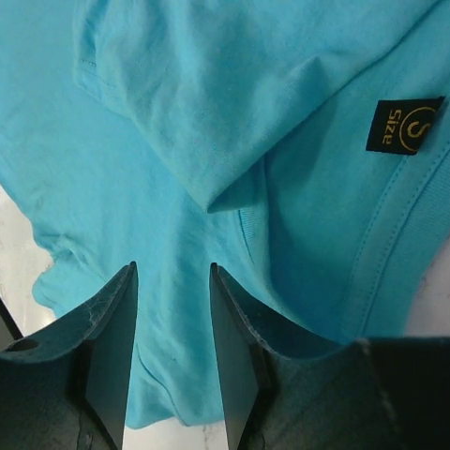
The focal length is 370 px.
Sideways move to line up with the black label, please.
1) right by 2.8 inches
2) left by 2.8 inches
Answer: 1)
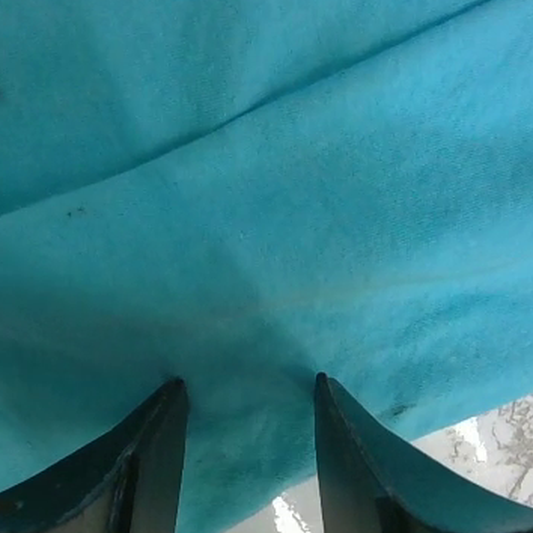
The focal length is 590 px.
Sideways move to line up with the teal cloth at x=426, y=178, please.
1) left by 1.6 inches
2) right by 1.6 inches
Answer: 2)
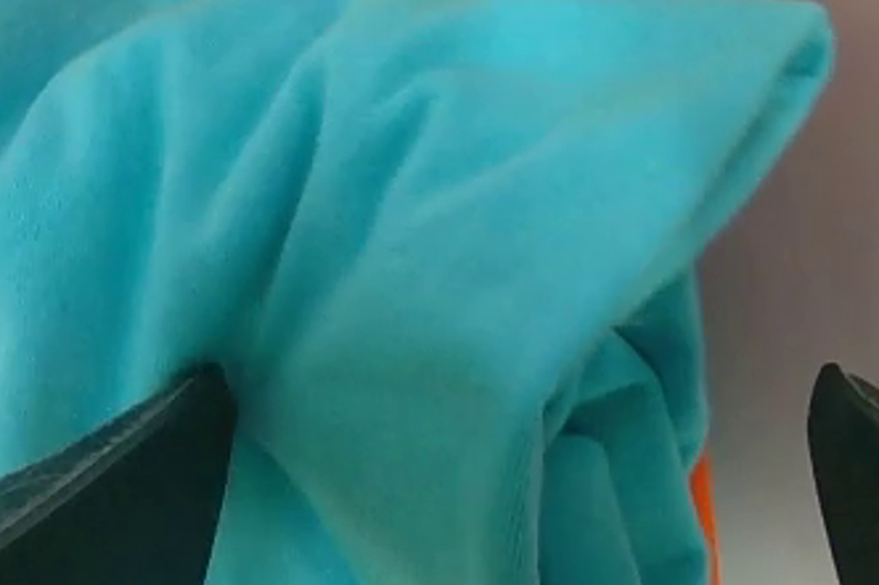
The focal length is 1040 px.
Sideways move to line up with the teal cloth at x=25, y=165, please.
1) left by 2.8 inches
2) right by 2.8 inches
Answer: 1)
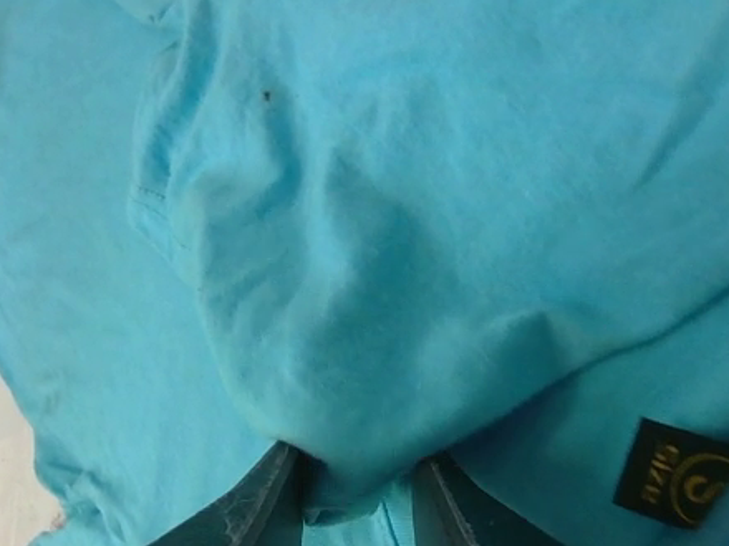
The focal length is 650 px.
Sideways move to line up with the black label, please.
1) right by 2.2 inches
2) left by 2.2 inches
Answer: 1)
